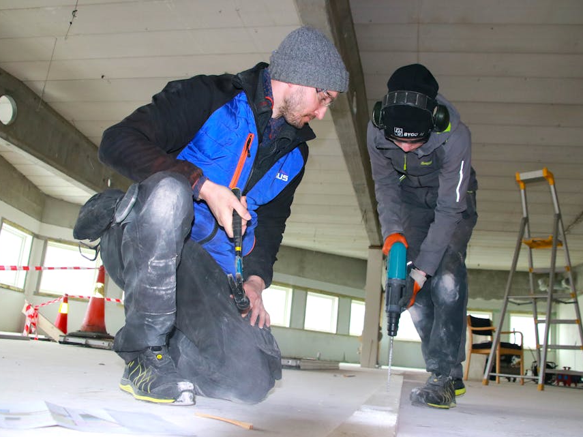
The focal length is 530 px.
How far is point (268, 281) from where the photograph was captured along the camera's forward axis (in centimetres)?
188

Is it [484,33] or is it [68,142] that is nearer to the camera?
[484,33]

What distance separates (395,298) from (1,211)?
8457mm

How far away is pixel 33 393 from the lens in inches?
50.0

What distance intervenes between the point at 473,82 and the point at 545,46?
0.69 meters

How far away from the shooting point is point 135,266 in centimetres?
138

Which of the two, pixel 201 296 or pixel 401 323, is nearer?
pixel 201 296

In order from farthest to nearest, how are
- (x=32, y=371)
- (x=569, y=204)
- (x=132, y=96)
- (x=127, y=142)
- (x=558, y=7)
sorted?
(x=569, y=204), (x=132, y=96), (x=558, y=7), (x=32, y=371), (x=127, y=142)

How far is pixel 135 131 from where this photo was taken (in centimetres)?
140

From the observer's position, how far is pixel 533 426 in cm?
160

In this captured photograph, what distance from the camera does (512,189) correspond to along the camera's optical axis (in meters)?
7.47

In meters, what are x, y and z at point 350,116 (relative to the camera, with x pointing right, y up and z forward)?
(0.51, 0.88, 4.60)

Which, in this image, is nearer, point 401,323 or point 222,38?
point 222,38

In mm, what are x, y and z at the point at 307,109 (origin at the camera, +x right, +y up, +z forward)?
(51, 353, 1728)

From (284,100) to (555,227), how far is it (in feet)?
13.4

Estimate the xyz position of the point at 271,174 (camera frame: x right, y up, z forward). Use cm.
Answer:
(-7, 15, 185)

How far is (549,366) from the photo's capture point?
8.97 metres

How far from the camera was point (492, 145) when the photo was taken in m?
6.07

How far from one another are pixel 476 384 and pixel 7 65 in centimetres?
542

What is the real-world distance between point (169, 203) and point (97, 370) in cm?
133

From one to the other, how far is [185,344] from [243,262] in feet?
1.11

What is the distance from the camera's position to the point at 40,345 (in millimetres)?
4470

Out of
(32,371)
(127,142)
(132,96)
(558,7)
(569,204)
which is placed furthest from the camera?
(569,204)
